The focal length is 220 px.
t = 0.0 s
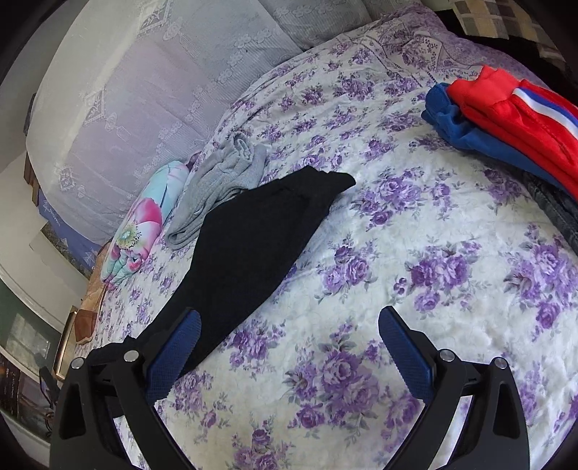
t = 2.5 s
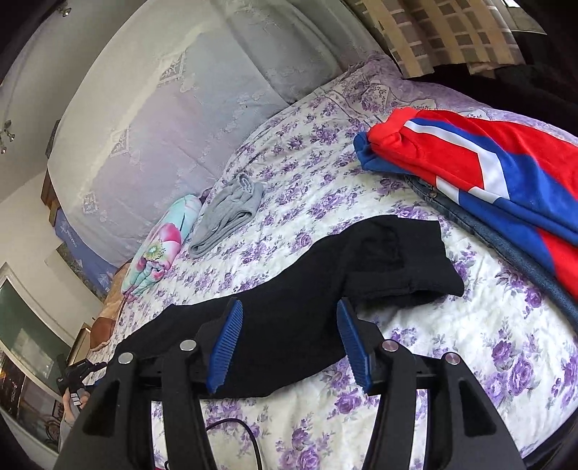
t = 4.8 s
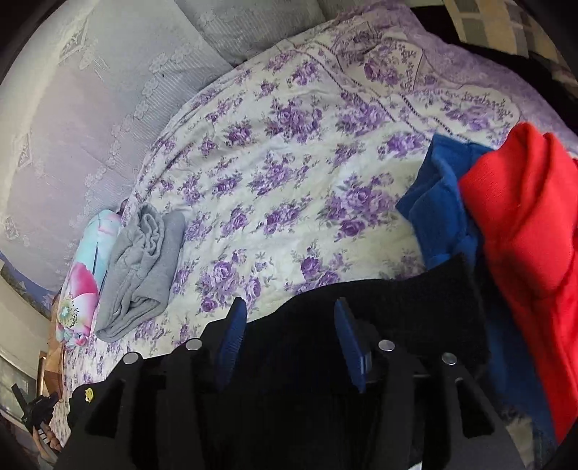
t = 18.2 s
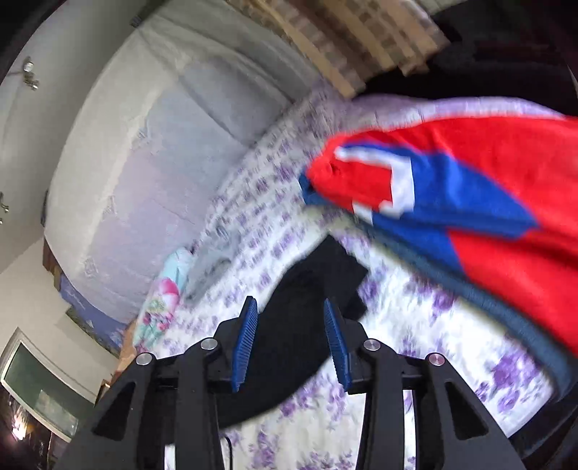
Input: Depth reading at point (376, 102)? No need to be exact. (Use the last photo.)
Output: 18 in
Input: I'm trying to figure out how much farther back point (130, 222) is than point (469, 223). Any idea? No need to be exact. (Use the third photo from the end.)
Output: 33 in
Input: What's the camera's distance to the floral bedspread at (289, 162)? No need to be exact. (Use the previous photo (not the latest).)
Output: 12 in
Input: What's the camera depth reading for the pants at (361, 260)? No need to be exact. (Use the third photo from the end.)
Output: 7 in
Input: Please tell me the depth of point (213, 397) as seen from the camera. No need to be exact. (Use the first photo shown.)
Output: 6 in
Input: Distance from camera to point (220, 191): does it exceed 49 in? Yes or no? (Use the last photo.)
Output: no
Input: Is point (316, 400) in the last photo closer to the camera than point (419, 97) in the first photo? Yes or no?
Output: yes
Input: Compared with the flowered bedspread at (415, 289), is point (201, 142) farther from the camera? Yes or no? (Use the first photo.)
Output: yes
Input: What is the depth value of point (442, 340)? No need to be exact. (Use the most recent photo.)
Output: 4 in
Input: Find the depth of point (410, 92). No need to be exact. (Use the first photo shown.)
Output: 11 in
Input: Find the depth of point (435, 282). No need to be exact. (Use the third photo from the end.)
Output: 5 in
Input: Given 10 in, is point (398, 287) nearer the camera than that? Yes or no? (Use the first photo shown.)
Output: yes
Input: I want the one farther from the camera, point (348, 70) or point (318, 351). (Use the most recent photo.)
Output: point (348, 70)
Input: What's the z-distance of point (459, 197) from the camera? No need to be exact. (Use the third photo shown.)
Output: 3 in
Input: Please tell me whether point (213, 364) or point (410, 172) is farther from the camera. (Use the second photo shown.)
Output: point (410, 172)
